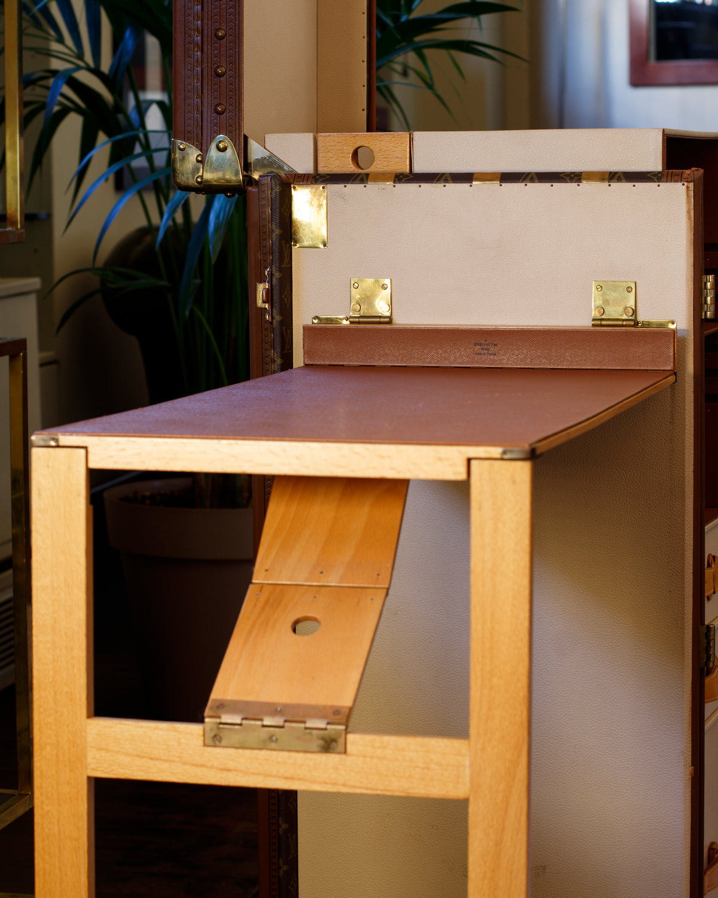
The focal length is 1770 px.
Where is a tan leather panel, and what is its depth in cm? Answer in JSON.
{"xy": [388, 406], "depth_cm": 180.9}
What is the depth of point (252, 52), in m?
2.234
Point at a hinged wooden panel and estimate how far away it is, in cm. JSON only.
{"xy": [331, 531], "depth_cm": 177.2}
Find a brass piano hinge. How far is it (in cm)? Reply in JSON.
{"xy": [274, 727], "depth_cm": 163.9}
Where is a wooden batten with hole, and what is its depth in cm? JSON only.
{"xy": [307, 614], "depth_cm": 172.0}
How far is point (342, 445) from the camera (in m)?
1.596
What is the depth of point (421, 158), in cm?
227.2
